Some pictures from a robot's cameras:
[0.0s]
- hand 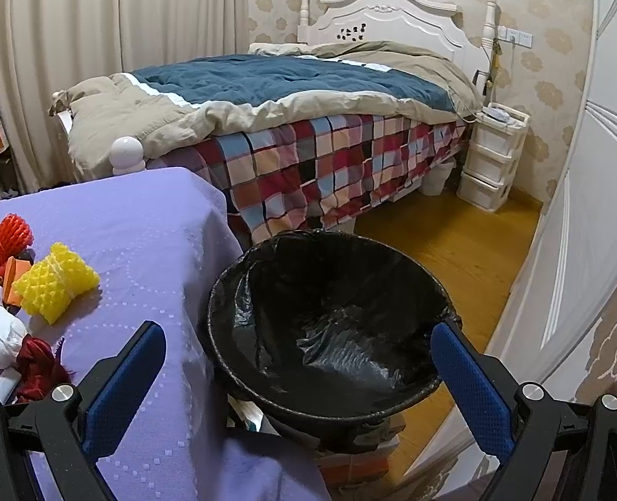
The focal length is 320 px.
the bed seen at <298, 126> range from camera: 73.4 cm
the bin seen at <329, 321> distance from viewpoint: 46.1 cm
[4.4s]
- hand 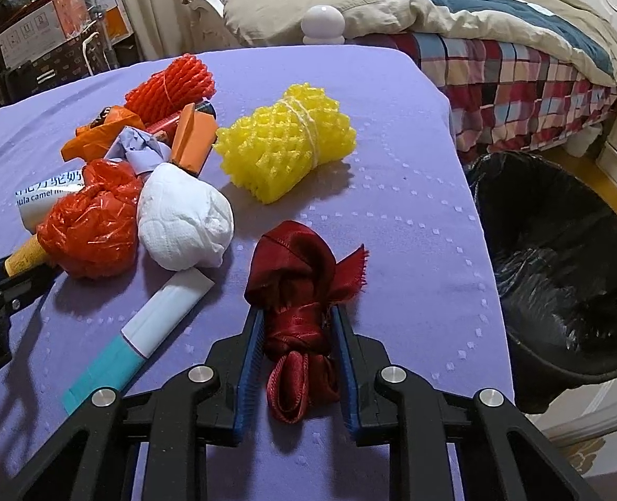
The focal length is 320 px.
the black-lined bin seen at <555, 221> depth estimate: 32.5 cm
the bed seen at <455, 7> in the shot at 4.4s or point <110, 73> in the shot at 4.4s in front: point <110, 73> in the shot at 4.4s
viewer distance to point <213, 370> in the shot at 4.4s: 7.7 cm
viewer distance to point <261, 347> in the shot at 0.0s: 35.9 cm
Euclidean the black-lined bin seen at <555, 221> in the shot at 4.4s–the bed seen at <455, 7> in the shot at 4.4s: 46.8 cm
